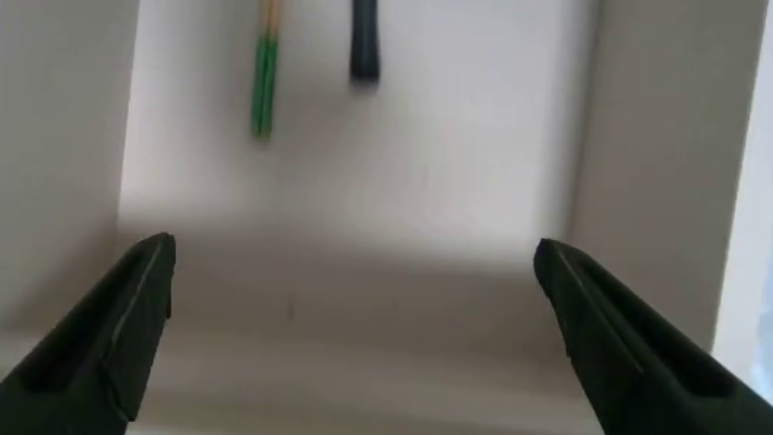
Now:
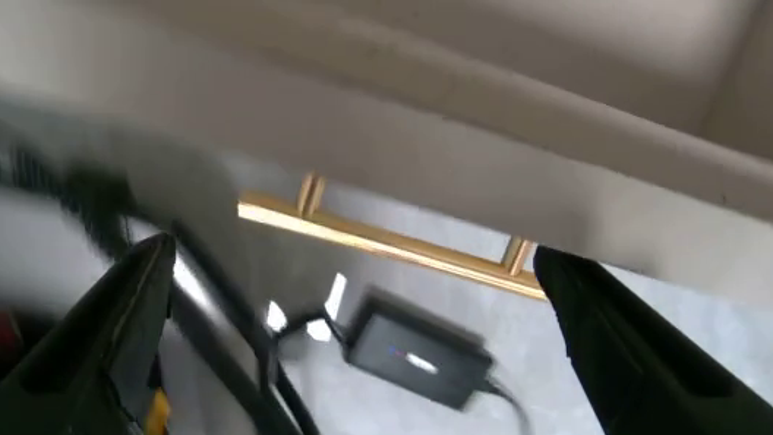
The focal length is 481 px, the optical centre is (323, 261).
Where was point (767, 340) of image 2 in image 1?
out of view
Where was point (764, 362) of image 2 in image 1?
out of view
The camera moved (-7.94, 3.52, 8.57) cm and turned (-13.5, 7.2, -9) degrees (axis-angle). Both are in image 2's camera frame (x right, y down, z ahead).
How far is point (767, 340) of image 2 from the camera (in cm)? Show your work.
Same point in image 1: out of view, so can't triangulate
Depth ≈ 75.2 cm
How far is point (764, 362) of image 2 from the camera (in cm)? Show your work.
Same point in image 1: out of view, so can't triangulate
Depth ≈ 76.4 cm
